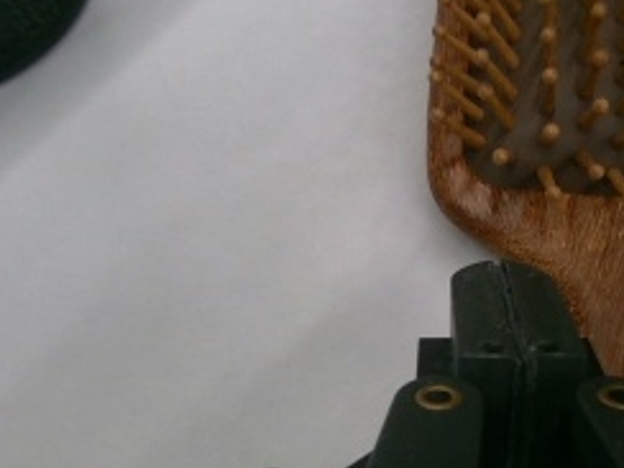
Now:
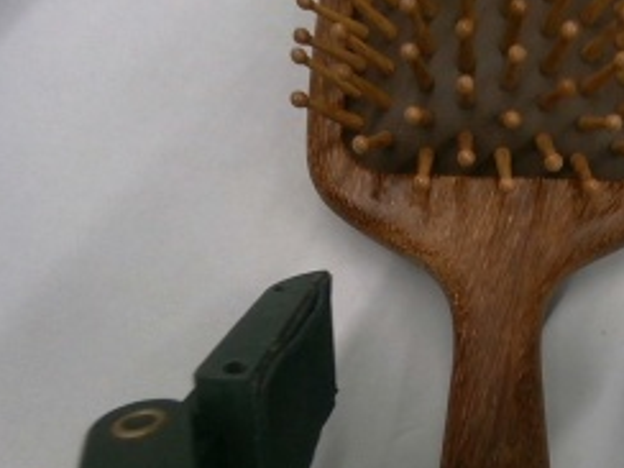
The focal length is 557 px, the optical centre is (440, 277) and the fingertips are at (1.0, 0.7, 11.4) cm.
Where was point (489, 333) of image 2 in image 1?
[605, 337]
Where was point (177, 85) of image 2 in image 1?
[295, 106]
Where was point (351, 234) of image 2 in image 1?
[462, 245]
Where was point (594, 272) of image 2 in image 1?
out of view
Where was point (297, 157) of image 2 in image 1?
[408, 174]
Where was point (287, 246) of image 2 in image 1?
[397, 257]
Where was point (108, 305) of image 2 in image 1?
[228, 306]
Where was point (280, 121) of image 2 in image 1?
[390, 142]
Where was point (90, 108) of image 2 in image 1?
[213, 123]
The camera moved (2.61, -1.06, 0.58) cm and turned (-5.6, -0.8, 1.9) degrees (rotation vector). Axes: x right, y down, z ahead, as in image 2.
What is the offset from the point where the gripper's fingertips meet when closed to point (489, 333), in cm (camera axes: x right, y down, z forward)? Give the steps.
In image 1: (605, 337)
Lens distortion: small
Without the rotation = (605, 337) rotated by (5.6, 0.8, -1.9) degrees = (614, 277)
Disparity in x = 614 − 489 = 125 px
Pixels from centre = 614 − 440 = 174 px
Depth = (focal length × move right − pixels from centre × move ahead) ÷ disparity = (557 × 2.61 − 174 × 0.58) ÷ 125 = (1453.77 − 100.92) ÷ 125 = 1352.85 ÷ 125 = 10.8 cm
Right of the camera = (x − centre x) × depth ÷ focal length = (489 − 440) × 10.8 ÷ 557 = 1.0 cm
Down from the camera = (y − centre y) × depth ÷ focal length = (333 − 277) × 10.8 ÷ 557 = 1.1 cm
From the fingertips = (right, down, depth) − fingertips = (1.0, 1.1, 10.8) − (1.0, 0.7, 11.4) = (0.0, 0.4, -0.6) cm
Between the fingers? yes
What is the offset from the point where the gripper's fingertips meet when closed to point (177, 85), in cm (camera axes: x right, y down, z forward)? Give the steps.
In image 1: (295, 106)
Lens distortion: small
Without the rotation = (295, 106) rotated by (5.6, 0.8, -1.9) degrees = (292, 50)
Disparity in x = 292 − 177 = 115 px
Pixels from centre = 292 − 440 = -148 px
Depth = (focal length × move right − pixels from centre × move ahead) ÷ disparity = (557 × 2.61 − (-148) × 0.58) ÷ 115 = (1453.77 − (-85.84)) ÷ 115 = 1539.61 ÷ 115 = 13.4 cm
Right of the camera = (x − centre x) × depth ÷ focal length = (177 − 440) × 13.4 ÷ 557 = -6.3 cm
Down from the camera = (y − centre y) × depth ÷ focal length = (85 − 277) × 13.4 ÷ 557 = -4.6 cm
From the fingertips = (right, down, depth) − fingertips = (-6.3, -4.6, 13.4) − (1.0, 0.7, 11.4) = (-7.3, -5.3, 2.0) cm
Between the fingers? no
